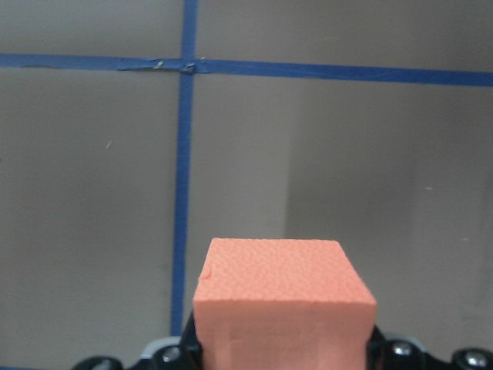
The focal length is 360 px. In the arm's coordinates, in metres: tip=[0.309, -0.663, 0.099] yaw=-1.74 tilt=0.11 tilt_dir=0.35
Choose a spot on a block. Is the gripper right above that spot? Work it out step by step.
Block: pixel (281, 304)
Spot straight below the gripper: (275, 316)
Offset right in the image ≈ 0.002 m
Offset up in the image ≈ 0.021 m
Image right, in the arm's axes = (cos(yaw), sin(yaw)) = (cos(-1.74), sin(-1.74)) = (-0.168, -0.986)
Image up, in the arm's axes = (-sin(yaw), cos(yaw)) = (0.986, -0.168)
Move = offset right × image right + offset up × image up = 0.002 × (-0.168, -0.986) + 0.021 × (0.986, -0.168) = (0.020, -0.006) m
Target = tip + move = (0.309, -0.663) + (0.020, -0.006) = (0.329, -0.669) m
Distance to move = √(0.020² + (-0.006)²) = 0.021 m
Lined up (within 0.02 m)? 0.021 ≥ 0.02, so no
